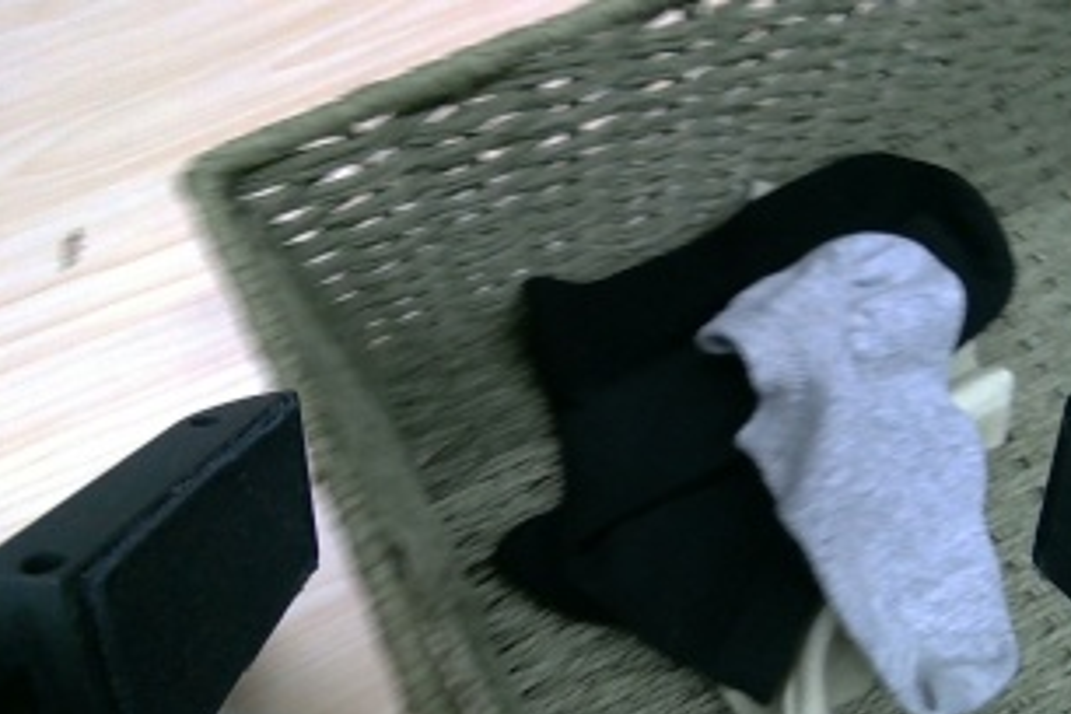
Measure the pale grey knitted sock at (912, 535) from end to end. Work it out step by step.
Physical span ≈ 13.0 cm
Endpoints: (808, 254), (977, 710)
Span in pixels = √((977 - 808)² + (710 - 254)²) = 486 px
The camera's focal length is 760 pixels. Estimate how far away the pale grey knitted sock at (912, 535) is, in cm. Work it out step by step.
Depth = focal length · physical span / span in pixels = 760 · 13.0 / 486 = 20.3 cm
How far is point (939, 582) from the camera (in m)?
0.21
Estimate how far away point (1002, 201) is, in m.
0.28
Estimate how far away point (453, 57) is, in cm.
15.5
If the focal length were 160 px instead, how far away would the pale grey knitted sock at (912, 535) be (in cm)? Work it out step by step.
Depth = focal length · physical span / span in pixels = 160 · 13.0 / 486 = 4.3 cm
